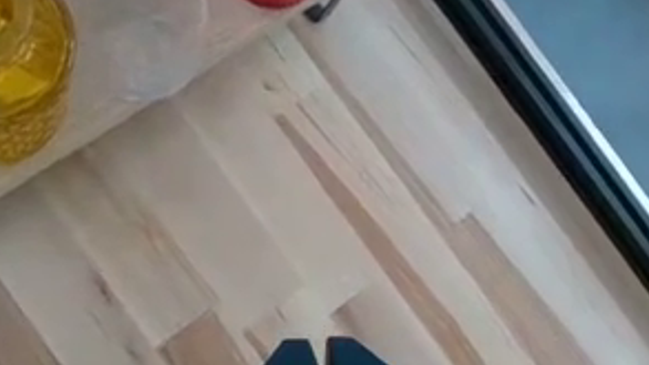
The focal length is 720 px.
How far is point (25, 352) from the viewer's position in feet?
1.162

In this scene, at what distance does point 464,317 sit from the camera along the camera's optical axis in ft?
1.446

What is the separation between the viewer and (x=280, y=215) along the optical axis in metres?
0.419

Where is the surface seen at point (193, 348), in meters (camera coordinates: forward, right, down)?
(0.383, -0.072, 0.091)

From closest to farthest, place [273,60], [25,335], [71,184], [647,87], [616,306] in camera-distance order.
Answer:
[25,335]
[71,184]
[273,60]
[616,306]
[647,87]

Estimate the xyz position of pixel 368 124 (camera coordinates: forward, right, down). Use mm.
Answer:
(453, 26, -35)

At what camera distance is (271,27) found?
1.359 ft

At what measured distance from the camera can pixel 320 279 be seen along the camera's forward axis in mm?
417

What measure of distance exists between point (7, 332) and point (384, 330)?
0.210 metres

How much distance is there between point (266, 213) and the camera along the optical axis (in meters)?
0.417

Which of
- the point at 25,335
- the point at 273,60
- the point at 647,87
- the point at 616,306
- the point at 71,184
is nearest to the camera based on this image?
the point at 25,335

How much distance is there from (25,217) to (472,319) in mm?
267

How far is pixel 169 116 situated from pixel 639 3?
1.581 m

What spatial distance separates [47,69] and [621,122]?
61.41 inches

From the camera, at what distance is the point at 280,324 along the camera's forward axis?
1.322ft

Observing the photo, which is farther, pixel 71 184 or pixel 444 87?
pixel 444 87

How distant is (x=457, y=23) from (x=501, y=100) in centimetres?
5.8

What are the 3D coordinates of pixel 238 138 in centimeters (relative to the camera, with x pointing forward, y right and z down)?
(42.4, -5.2, -2.5)

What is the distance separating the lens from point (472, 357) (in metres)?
0.436

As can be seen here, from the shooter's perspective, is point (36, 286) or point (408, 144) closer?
point (36, 286)

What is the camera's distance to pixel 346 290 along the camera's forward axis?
1.381 feet

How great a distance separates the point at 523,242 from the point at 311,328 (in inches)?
5.97

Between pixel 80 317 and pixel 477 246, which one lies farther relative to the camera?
pixel 477 246
